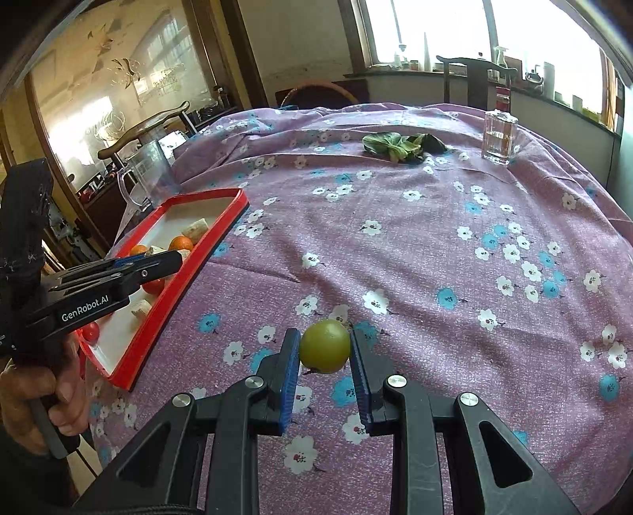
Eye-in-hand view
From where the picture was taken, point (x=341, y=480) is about 11.0 cm away.
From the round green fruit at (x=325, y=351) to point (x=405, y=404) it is 4.9 cm.
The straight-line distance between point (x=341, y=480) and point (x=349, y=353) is 9.0 cm.
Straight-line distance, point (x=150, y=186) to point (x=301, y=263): 40.5 cm.
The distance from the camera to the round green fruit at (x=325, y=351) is 10.8 cm.
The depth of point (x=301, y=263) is 23.3 cm.
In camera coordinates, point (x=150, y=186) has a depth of 38.8 cm.
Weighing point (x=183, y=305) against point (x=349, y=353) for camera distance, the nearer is point (x=349, y=353).
